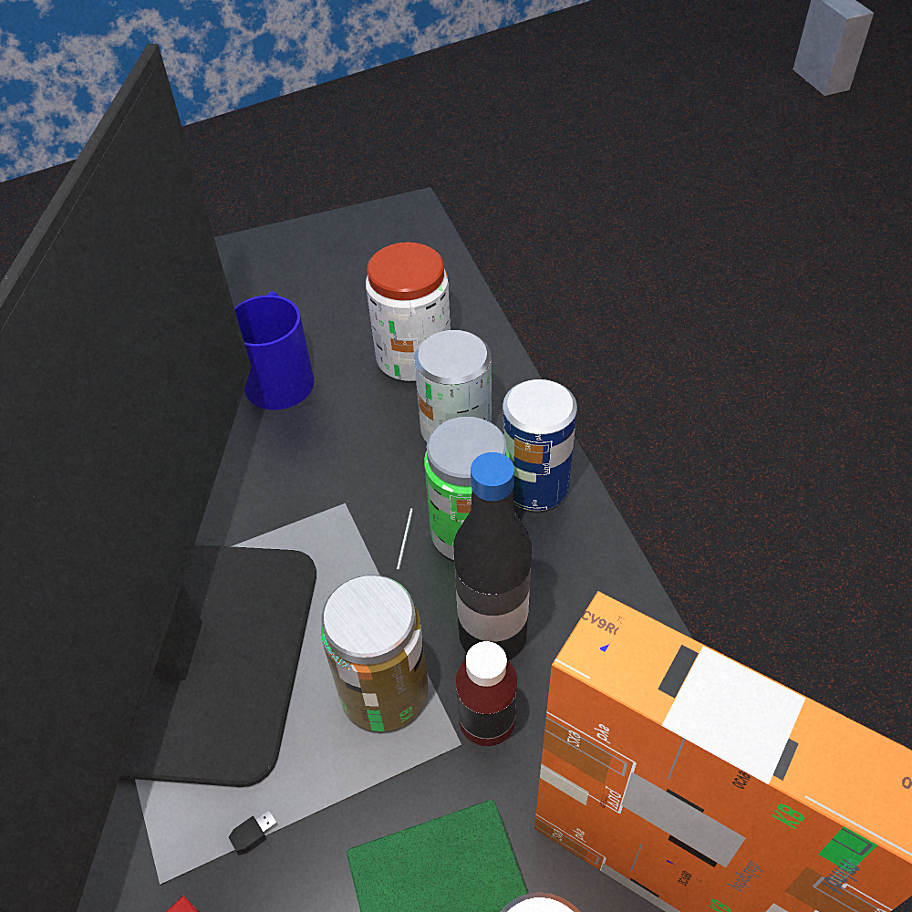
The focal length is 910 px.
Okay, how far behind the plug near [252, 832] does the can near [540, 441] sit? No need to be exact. 110 mm
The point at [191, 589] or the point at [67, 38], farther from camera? the point at [67, 38]
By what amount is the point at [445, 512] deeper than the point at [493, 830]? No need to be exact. 125 mm
